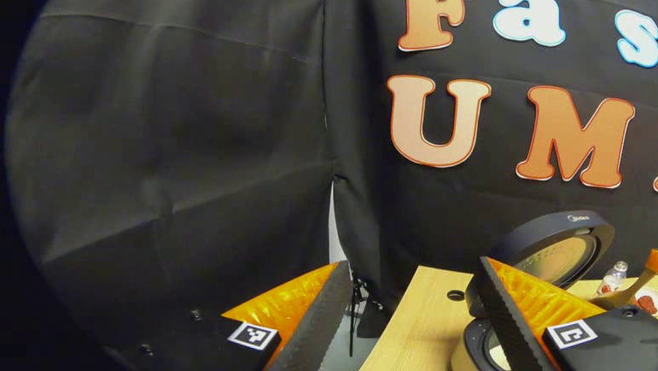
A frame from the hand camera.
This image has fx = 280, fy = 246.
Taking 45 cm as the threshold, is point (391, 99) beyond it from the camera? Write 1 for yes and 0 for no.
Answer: 1
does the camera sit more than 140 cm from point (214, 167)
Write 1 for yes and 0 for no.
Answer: 0
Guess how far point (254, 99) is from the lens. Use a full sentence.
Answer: The image puts point (254, 99) at a depth of 66.6 cm.
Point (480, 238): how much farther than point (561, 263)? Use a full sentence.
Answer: Relative to point (561, 263), point (480, 238) is further back by 48.2 cm.
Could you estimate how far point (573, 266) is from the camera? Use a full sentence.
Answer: The estimated depth of point (573, 266) from the camera is 29.4 cm.
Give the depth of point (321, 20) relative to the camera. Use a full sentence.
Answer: The estimated depth of point (321, 20) from the camera is 86.4 cm.
